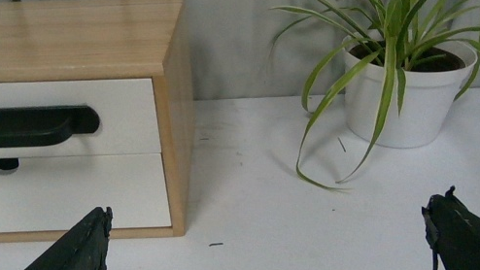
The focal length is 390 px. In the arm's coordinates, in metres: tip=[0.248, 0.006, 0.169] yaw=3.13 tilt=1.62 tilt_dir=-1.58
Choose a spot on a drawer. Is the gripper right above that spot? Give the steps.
Drawer: pixel (127, 101)
Spot straight below the gripper: below the picture
Error right in the picture ≈ -0.093 m
Error up in the picture ≈ 0.232 m
Picture right, in the arm's axes = (cos(yaw), sin(yaw)) = (cos(3.13), sin(3.13)) = (-1.000, 0.012)
Picture up, in the arm's axes = (-sin(yaw), cos(yaw)) = (-0.012, -1.000)
Move = error right × picture right + error up × picture up = -0.093 × (-1.000, 0.012) + 0.232 × (-0.012, -1.000) = (0.090, -0.233) m
Goal = tip + move = (0.248, 0.006) + (0.090, -0.233) = (0.338, -0.227) m
Distance to move = √(0.090² + (-0.233)²) = 0.250 m
Lined up (within 0.02 m)? 0.250 ≥ 0.02, so no
